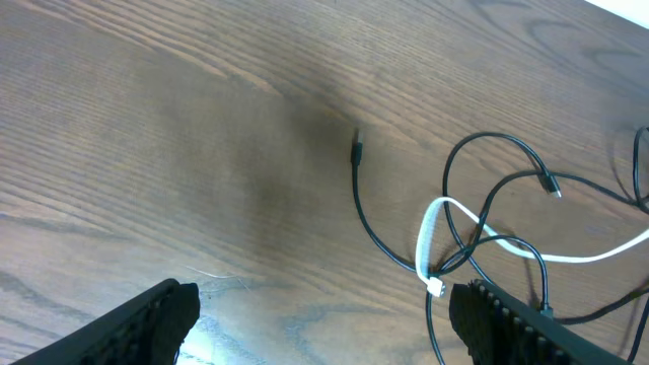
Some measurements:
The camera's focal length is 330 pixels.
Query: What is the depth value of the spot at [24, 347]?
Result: 9.8 inches
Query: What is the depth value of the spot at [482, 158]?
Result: 15.4 inches
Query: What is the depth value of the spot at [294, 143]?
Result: 13.4 inches
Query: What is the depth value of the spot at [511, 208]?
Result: 15.0 inches
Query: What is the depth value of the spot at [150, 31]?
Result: 13.3 inches
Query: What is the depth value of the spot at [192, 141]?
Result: 12.5 inches
